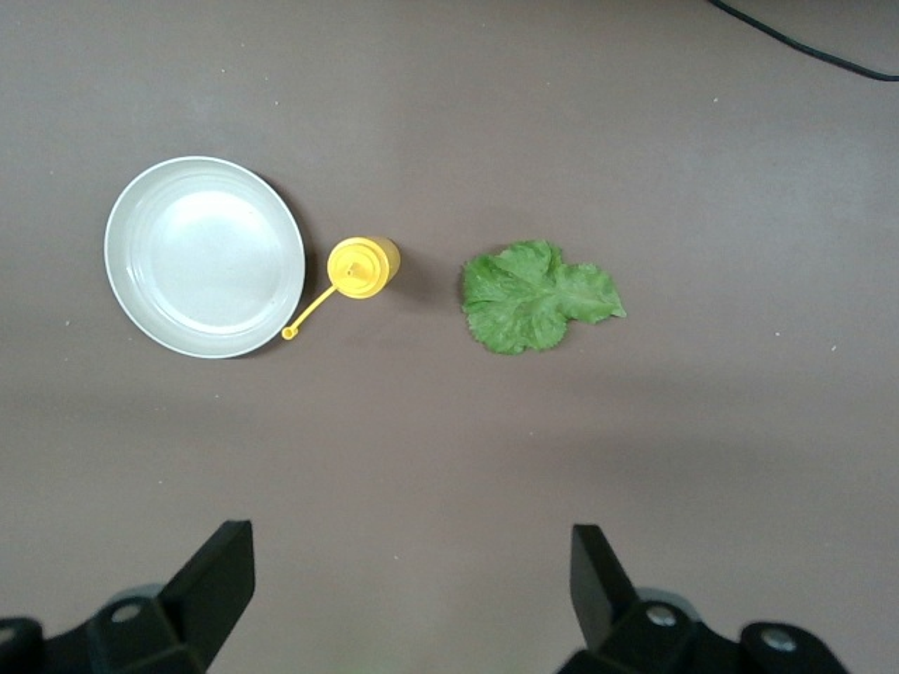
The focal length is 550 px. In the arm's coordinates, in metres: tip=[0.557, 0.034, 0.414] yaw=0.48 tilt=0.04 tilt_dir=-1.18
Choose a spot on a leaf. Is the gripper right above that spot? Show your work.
Leaf: pixel (523, 295)
Going straight down, the gripper lands at: (440, 333)
Error right in the picture ≈ 0.085 m
Error up in the picture ≈ 0.040 m
Picture right, in the arm's axes = (cos(yaw), sin(yaw)) = (cos(0.48), sin(0.48)) = (0.887, 0.462)
Picture up, in the arm's axes = (-sin(yaw), cos(yaw)) = (-0.462, 0.887)
Move = error right × picture right + error up × picture up = 0.085 × (0.887, 0.462) + 0.040 × (-0.462, 0.887) = (0.057, 0.075) m
New position = tip + move = (0.557, 0.034) + (0.057, 0.075) = (0.614, 0.109) m
Distance to move = √(0.057² + 0.075²) = 0.094 m
Lined up (within 0.02 m)? 0.094 ≥ 0.02, so no
